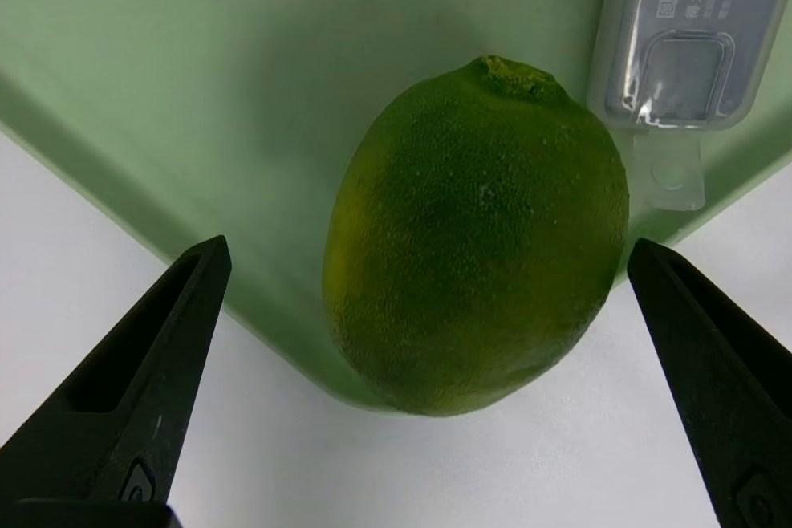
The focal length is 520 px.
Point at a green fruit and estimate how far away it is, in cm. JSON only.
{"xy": [473, 234], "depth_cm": 9.3}
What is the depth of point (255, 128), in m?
0.149
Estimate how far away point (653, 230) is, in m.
0.148
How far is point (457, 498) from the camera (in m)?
0.209
